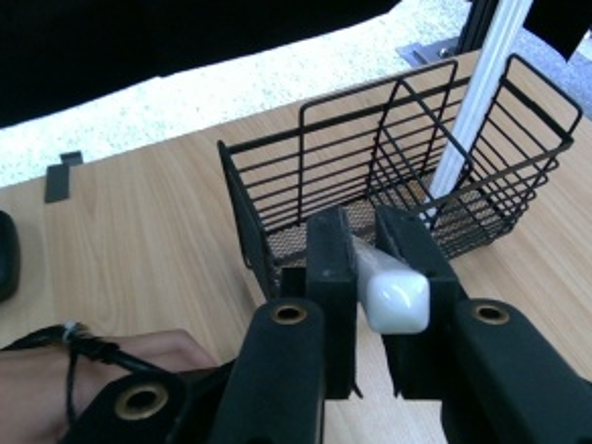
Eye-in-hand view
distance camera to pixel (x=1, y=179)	129 cm
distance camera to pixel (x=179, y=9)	109 cm
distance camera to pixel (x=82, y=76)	110 cm
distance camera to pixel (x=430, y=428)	28 cm
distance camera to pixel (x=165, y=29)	111 cm
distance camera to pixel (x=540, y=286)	34 cm
